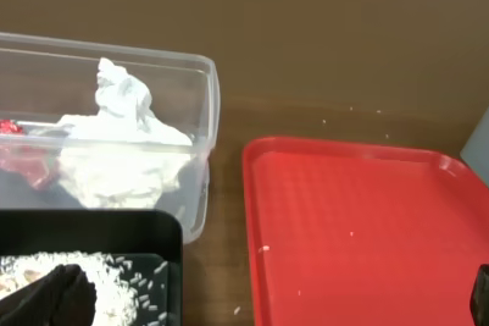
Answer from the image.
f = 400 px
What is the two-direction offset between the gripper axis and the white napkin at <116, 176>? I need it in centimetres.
Left: 12.8 cm and down: 8.2 cm.
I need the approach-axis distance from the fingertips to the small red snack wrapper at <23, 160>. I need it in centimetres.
Roughly 16.9 cm.
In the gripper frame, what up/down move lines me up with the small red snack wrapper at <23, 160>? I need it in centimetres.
Down: 5.7 cm.
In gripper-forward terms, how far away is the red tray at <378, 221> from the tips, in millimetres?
Roughly 265 mm.
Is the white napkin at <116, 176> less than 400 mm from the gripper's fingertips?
Yes.
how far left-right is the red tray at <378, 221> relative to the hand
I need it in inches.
Right: 3.9 in.
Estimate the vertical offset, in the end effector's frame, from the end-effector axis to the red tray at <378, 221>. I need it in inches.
Down: 7.1 in.
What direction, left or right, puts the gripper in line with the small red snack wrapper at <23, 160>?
Left.
